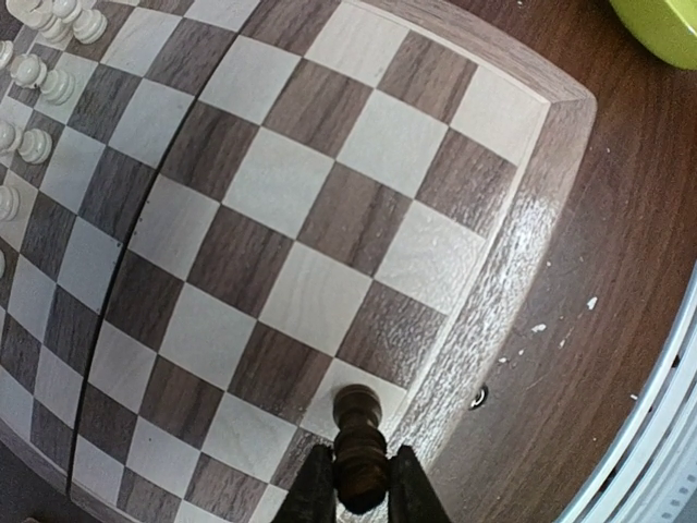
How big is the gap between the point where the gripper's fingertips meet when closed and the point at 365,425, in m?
0.011

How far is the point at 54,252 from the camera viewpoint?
0.118 meters

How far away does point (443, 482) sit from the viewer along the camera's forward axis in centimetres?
15.6

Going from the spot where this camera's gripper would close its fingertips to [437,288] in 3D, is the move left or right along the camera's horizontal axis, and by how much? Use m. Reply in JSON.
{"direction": "right", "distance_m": 0.026}

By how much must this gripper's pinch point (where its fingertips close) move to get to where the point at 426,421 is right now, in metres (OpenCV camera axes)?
(0.024, 0.003, 0.035)

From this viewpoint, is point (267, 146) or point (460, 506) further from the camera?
point (460, 506)

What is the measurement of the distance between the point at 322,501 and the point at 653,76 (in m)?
0.259

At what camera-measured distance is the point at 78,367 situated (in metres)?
0.121

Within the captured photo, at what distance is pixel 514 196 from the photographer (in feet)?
0.408

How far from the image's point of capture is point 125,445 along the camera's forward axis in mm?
123

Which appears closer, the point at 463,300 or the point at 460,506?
the point at 463,300

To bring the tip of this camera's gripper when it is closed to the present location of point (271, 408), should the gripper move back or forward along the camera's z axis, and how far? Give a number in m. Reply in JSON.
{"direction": "forward", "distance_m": 0.032}

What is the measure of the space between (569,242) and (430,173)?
8.1 cm

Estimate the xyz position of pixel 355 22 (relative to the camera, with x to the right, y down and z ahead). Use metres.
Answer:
(-0.001, -0.095, 0.118)

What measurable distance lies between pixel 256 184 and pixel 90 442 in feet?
0.448

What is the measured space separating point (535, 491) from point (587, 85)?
217 mm

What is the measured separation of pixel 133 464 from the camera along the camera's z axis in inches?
4.88

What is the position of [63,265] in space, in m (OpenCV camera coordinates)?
(-0.122, -0.003, 0.118)

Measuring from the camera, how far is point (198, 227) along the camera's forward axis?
120mm

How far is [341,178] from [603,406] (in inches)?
6.93

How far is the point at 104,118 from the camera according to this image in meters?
0.116

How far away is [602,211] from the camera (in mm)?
151

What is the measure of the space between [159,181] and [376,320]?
0.094 metres

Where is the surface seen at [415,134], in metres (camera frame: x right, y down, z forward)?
(0.020, -0.048, 0.121)
